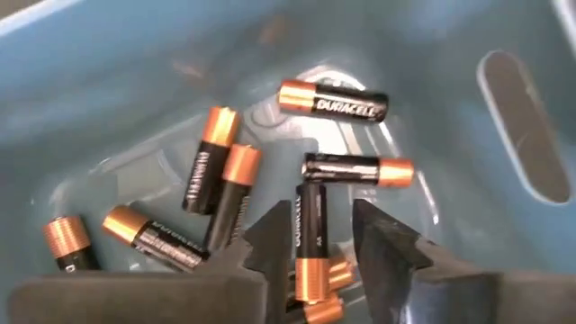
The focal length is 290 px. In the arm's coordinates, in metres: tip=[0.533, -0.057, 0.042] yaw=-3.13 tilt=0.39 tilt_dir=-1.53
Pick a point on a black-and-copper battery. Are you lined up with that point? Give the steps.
Black-and-copper battery: at (309, 242)
Going straight down, the gripper lands at: (316, 209)
Error right in the picture: about -0.003 m
Error up in the picture: about -0.013 m
Picture right, in the arm's axes = (cos(yaw), sin(yaw)) = (cos(-3.13), sin(-3.13)) = (-1.000, -0.012)
Picture up, in the arm's axes = (-sin(yaw), cos(yaw)) = (0.012, -1.000)
Move = error right * picture right + error up * picture up = -0.003 * (-1.000, -0.012) + (-0.013) * (0.012, -1.000) = (0.003, 0.013) m
New position = tip + move = (0.533, -0.057) + (0.003, 0.013) = (0.536, -0.044) m
Distance to move = sqrt(0.003^2 + 0.013^2) = 0.013 m
Lined up (within 0.02 m)? 0.013 < 0.02, so yes
